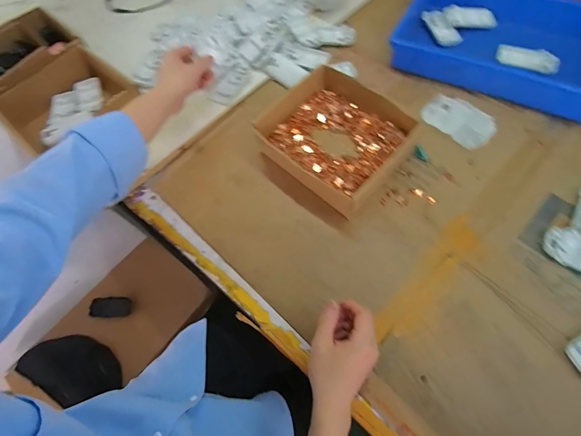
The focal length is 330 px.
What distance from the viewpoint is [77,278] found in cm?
84.3

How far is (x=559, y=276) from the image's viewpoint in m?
0.447

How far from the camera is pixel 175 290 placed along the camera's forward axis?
0.881m

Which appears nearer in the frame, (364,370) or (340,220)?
(364,370)

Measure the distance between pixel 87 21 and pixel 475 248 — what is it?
0.937 m

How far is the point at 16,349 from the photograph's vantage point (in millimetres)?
802

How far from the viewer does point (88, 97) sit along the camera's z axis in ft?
2.144

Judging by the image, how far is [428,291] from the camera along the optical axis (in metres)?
0.456

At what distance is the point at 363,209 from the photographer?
0.513 meters

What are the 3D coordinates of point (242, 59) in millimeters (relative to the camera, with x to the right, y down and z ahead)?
(-95, -312, 646)

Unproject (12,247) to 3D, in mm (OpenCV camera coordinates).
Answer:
(-251, 26, 295)

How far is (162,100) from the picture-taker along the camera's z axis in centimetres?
47.8

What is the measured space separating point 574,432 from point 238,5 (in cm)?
88.9

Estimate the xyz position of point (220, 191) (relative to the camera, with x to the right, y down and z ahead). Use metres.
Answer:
(-0.121, -0.046, 0.562)

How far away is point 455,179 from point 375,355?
308mm

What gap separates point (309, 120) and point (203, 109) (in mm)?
201

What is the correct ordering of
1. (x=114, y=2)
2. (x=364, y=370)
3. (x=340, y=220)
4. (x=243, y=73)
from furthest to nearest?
1. (x=114, y=2)
2. (x=243, y=73)
3. (x=340, y=220)
4. (x=364, y=370)

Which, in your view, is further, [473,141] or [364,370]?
[473,141]

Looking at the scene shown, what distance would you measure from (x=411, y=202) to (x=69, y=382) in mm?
889

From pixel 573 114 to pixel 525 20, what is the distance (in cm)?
21.8

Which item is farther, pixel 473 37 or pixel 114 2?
pixel 114 2

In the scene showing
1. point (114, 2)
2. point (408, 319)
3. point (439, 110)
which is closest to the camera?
point (408, 319)

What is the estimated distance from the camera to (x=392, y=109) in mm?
542
